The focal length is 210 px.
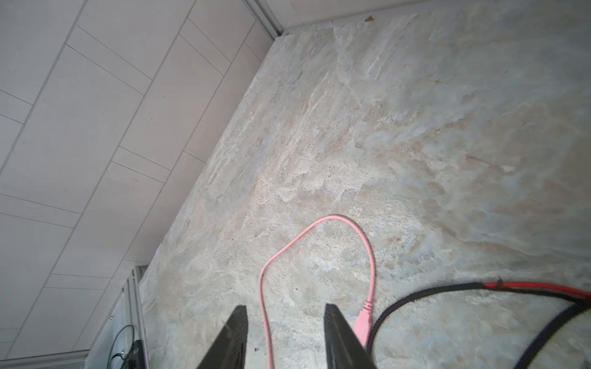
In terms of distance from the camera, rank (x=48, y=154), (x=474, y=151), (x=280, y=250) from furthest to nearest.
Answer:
(x=48, y=154), (x=280, y=250), (x=474, y=151)

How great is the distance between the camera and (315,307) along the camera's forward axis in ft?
0.786

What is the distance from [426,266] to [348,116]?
20.4cm

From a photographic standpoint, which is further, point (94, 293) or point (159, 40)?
point (94, 293)

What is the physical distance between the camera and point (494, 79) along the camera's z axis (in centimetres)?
20.1

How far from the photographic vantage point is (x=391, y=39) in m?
0.294

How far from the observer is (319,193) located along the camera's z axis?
28.6cm

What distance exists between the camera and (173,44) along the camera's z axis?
46.0cm

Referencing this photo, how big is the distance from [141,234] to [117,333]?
0.779 feet

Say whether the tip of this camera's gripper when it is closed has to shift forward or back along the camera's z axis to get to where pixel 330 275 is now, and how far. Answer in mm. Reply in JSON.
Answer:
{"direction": "forward", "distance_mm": 146}

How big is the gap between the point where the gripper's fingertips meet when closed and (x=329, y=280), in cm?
15.8

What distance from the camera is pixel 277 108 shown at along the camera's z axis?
417 millimetres

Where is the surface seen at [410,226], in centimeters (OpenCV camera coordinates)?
(12.5, 2.6, 20.5)

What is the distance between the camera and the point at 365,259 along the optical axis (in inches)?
8.73

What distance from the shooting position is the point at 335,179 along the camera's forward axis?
27.9 centimetres

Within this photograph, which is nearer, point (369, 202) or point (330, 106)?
point (369, 202)

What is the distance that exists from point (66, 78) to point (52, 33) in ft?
0.215

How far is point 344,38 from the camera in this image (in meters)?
0.359

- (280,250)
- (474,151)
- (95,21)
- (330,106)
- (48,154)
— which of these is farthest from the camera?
(48,154)

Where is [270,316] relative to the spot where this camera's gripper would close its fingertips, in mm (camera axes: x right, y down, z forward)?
(-17, 94, 178)

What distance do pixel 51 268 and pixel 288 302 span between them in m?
0.605

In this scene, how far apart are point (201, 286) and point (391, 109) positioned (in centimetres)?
40.4

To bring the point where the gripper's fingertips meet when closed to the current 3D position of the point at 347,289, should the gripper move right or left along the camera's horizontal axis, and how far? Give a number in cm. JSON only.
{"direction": "right", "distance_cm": 6.9}

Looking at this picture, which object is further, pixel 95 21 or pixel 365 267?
pixel 95 21

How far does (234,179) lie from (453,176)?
35.5 centimetres

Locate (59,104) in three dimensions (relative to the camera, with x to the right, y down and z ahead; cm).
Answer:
(-43.2, -17.3, 40.0)

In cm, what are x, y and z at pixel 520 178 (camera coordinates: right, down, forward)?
(19.1, -1.5, 16.8)
